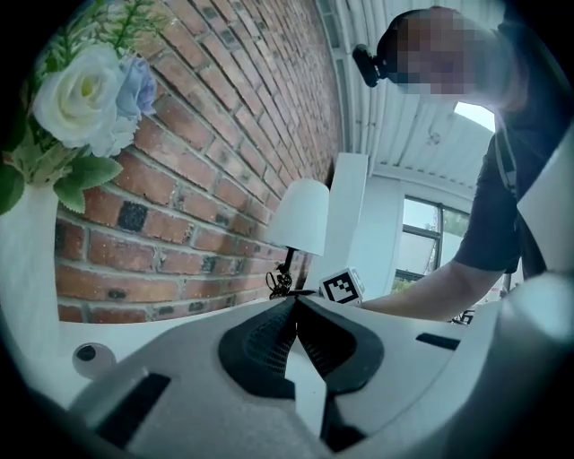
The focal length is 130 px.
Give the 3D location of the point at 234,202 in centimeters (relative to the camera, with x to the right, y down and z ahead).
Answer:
(-14.1, -7.1, 31.9)

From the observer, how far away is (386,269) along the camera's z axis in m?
1.82

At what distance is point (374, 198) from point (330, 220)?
1.69 meters

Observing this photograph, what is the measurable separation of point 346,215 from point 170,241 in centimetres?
99.1

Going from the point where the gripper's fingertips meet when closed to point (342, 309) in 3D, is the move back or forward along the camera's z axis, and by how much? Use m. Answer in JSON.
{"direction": "back", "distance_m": 0.029}

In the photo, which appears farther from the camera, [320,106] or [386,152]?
[386,152]

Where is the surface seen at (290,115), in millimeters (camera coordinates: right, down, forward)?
(-5, -438, 423)

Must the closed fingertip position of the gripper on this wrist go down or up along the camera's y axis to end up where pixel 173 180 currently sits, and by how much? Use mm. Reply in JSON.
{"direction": "up", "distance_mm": 138}

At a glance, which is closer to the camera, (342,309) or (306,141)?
(342,309)

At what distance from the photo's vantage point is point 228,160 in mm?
269

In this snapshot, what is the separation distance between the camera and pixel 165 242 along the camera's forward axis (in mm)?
187

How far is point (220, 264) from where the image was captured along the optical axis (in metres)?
0.32

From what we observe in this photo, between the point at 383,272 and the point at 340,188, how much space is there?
64.27 inches

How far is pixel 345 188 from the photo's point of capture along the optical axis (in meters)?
1.01

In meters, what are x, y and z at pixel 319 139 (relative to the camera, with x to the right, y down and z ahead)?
(0.180, -0.581, 0.758)

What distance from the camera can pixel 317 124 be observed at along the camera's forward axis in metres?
0.67

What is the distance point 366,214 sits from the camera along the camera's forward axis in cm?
209.7

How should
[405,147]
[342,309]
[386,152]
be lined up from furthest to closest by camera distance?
[386,152]
[405,147]
[342,309]

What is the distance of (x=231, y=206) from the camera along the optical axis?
31.5 centimetres

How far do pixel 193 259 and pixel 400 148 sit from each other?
2.78 metres

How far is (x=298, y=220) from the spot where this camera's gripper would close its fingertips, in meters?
0.20

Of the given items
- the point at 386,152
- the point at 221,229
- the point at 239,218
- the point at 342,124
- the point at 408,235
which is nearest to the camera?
the point at 221,229

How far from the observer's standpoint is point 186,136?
0.565 ft

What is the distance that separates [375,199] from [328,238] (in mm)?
1763

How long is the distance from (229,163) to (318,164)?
2.375 feet

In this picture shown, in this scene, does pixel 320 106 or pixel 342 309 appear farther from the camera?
pixel 320 106

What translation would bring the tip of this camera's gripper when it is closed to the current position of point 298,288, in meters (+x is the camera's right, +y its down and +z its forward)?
(0.047, 0.404, 0.918)
